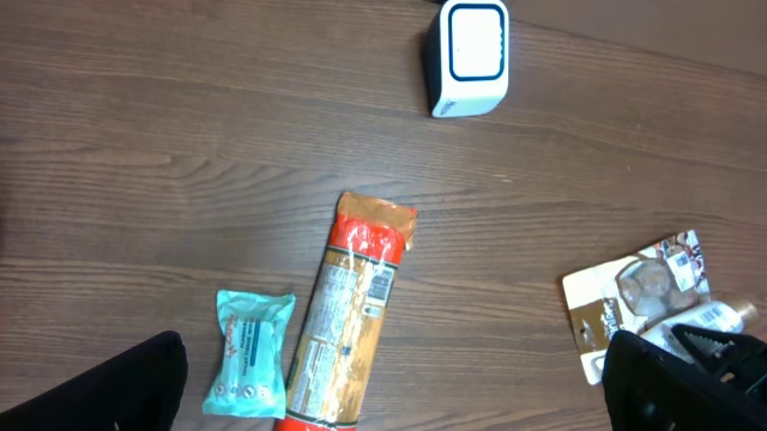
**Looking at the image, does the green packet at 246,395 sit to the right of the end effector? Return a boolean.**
False

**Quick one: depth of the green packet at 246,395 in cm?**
40.2 cm.

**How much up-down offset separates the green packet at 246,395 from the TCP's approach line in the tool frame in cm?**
27.2 cm down.

